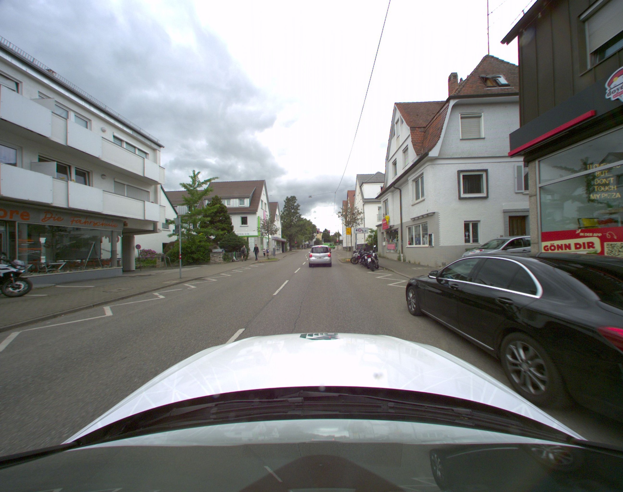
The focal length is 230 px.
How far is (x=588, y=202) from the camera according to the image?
21.9ft

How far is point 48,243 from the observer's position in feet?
47.4

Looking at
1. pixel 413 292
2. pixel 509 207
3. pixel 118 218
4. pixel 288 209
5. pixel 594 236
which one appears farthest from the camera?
pixel 288 209

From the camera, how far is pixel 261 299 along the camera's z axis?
6803mm

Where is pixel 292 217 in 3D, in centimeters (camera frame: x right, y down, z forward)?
(-736, -862, 7432)

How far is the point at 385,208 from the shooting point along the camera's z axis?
2278 centimetres

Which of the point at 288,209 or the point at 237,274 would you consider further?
the point at 288,209

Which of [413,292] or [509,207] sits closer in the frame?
[413,292]

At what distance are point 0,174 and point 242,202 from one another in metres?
27.7

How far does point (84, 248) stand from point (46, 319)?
11.3m

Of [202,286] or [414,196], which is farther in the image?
[414,196]

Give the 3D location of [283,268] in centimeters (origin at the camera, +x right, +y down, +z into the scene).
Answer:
(-222, 167, 1613)

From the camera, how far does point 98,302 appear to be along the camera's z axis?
7.19 metres

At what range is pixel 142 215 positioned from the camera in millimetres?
14504

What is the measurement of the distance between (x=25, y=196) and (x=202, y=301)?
27.9 ft

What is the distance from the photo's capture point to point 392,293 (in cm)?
736

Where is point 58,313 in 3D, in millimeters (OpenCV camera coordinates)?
(-6745, 1794, 6118)

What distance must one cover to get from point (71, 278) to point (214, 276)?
253 inches

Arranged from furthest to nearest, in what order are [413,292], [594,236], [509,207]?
[509,207]
[594,236]
[413,292]

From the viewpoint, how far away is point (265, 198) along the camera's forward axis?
1611 inches

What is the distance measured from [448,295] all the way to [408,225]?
14.3m

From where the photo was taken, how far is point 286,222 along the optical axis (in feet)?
235

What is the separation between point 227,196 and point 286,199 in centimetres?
4180
